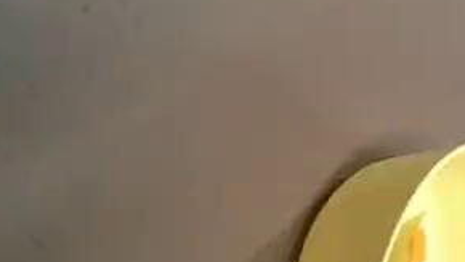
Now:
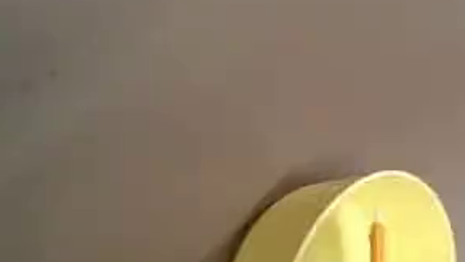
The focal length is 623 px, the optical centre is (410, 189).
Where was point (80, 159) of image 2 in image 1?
[138, 110]
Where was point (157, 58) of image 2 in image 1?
out of view
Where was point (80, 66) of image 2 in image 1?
out of view
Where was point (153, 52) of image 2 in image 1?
out of view
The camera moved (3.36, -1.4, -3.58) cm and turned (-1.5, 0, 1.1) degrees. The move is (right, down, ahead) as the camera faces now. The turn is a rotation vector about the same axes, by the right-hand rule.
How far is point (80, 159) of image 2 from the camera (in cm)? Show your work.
Match in image 1: (138, 110)
Lens distortion: small
Without the rotation = (138, 110) rotated by (1.5, 0, -1.1) degrees = (135, 99)
Disparity in y = 99 - 159 = -60 px
Pixels from centre = 99 - 189 = -90 px
Depth = (focal length * move down - pixels from centre * move ahead) / disparity = (623 * (-1.4) - (-90) * (-3.58)) / (-60) = (-872.2 - 322.2) / (-60) = -1194.4 / (-60) = 19.9 cm
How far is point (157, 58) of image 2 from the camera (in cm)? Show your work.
Match in image 1: out of view, so can't triangulate
Depth ~ 21.4 cm
